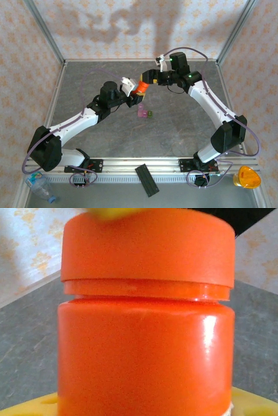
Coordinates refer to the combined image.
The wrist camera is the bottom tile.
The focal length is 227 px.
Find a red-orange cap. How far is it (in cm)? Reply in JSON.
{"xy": [148, 244], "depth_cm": 5.0}
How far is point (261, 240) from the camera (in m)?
0.590
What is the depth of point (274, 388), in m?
0.368
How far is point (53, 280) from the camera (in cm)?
58.9
